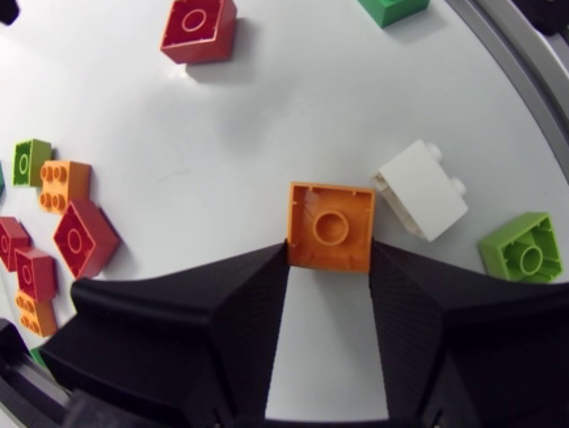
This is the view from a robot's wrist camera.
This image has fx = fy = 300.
The physical width of the orange brick comes out to 3.2 cm.
The depth at the orange brick is 11.4 cm.
